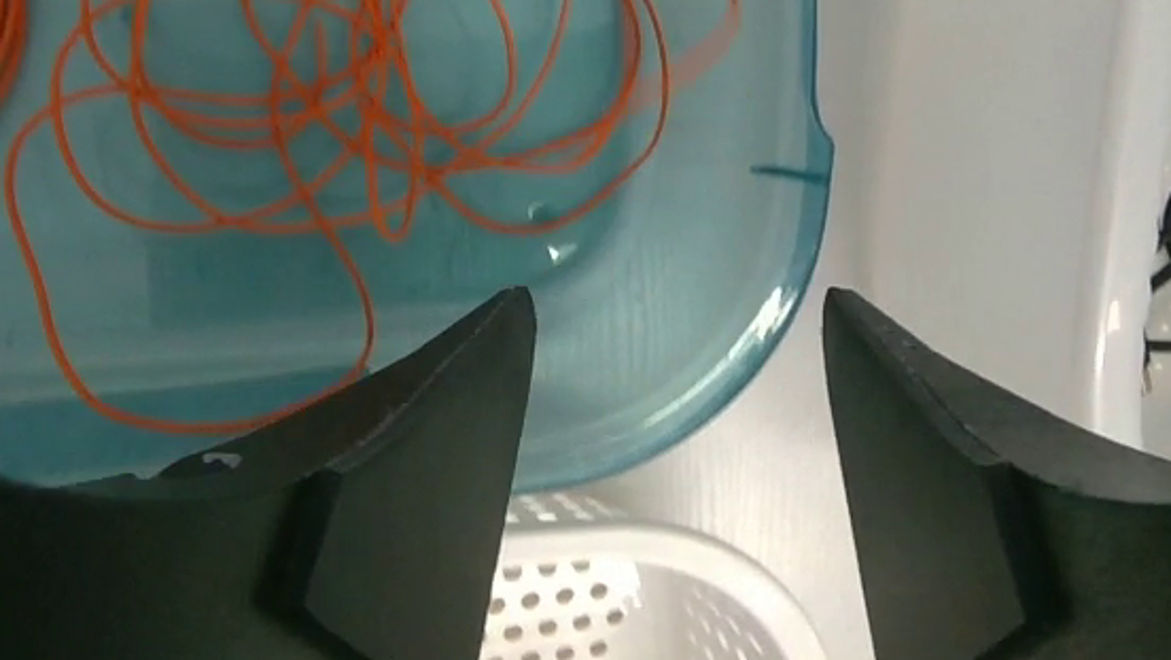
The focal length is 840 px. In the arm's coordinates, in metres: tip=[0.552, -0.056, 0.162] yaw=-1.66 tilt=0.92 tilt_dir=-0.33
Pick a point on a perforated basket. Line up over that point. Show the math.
Perforated basket: at (616, 612)
Where the gripper would land: (560, 261)
Offset right in the picture ≈ 0.019 m
Offset up in the picture ≈ -0.126 m
Picture right, in the arm's axes = (cos(yaw), sin(yaw)) = (cos(-1.66), sin(-1.66)) = (-0.089, -0.996)
Picture up, in the arm's axes = (-sin(yaw), cos(yaw)) = (0.996, -0.089)
Move = offset right × picture right + offset up × picture up = 0.019 × (-0.089, -0.996) + (-0.126) × (0.996, -0.089) = (-0.127, -0.008) m
Goal = tip + move = (0.552, -0.056) + (-0.127, -0.008) = (0.425, -0.064) m
Distance to move = √((-0.127)² + (-0.008)²) = 0.127 m
Lined up already (within 0.02 m)? 0.127 ≥ 0.02, so no
